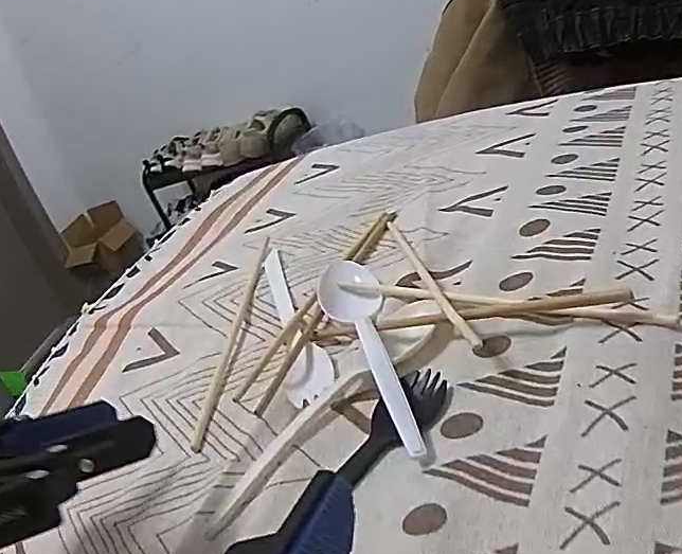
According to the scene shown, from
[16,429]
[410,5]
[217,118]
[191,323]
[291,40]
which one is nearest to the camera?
[16,429]

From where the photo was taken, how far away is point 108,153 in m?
2.558

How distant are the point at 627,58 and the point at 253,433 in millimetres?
486

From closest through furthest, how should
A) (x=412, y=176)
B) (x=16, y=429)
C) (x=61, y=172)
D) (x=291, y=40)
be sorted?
(x=16, y=429), (x=412, y=176), (x=291, y=40), (x=61, y=172)

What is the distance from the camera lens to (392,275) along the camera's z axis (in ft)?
1.229

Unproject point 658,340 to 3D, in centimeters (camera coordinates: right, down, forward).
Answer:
(12.7, 2.6, 24.1)

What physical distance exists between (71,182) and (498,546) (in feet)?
9.551

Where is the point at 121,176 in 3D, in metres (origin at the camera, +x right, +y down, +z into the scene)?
(-0.942, -0.412, 2.611)

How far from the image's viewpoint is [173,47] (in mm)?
2139

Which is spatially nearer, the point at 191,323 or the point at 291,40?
the point at 191,323

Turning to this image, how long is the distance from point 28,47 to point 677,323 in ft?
9.255

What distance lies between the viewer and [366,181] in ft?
1.724

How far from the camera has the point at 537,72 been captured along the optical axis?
64.1cm

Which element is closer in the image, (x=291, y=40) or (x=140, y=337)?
(x=140, y=337)

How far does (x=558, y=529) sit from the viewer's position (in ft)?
0.641

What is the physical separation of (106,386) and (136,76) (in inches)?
83.07

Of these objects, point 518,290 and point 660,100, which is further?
point 660,100

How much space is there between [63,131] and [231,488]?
269.6 centimetres

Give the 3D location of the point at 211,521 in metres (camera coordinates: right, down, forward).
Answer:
(-0.062, 0.105, 0.271)

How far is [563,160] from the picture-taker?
418 millimetres

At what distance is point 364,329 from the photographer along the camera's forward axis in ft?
1.050

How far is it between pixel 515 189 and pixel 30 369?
265.0 centimetres

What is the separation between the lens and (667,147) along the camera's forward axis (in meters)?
0.377
